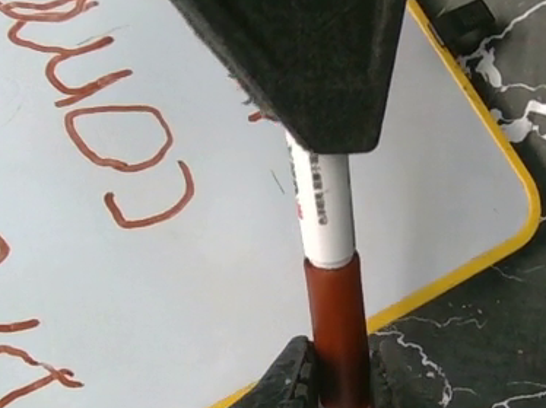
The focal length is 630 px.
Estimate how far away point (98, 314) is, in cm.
21.7
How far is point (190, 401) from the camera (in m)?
0.22
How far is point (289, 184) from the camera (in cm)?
25.1
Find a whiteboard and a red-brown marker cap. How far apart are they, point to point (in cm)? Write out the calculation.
Whiteboard: pixel (27, 295), depth ≈ 21.3 cm
Red-brown marker cap: pixel (336, 303), depth ≈ 12.2 cm
Difference across the image ≈ 10.8 cm
Depth difference = 21.3 − 12.2 = 9.1 cm
Straight-line distance = √(difference across the image² + depth difference²) = √(10.8² + 9.1²) = 14.1 cm
